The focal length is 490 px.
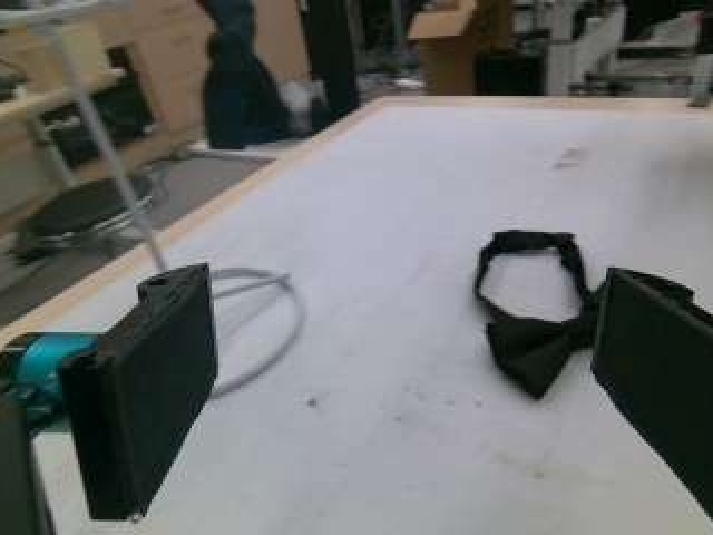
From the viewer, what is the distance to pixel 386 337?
0.303 metres

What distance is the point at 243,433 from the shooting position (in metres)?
0.260

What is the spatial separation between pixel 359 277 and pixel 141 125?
273.6cm

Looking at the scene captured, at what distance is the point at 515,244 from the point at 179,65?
2837 mm

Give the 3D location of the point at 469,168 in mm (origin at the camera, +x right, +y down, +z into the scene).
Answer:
(112, -99, 484)

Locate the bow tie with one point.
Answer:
[535,319]

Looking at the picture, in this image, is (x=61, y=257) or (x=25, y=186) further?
(x=61, y=257)

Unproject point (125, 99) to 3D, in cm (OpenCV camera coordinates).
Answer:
(-123.6, -90.1, 257.9)

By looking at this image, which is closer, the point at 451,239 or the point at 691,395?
the point at 691,395

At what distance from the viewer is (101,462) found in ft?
0.200

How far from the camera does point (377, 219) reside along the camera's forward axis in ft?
1.411

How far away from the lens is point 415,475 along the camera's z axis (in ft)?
0.732

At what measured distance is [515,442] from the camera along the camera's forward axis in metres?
0.228

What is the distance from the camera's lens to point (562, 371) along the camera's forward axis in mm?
258

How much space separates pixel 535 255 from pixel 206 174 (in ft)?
7.566

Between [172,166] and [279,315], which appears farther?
[172,166]

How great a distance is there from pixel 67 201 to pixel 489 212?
119.2cm

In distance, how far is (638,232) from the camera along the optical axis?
13.74 inches
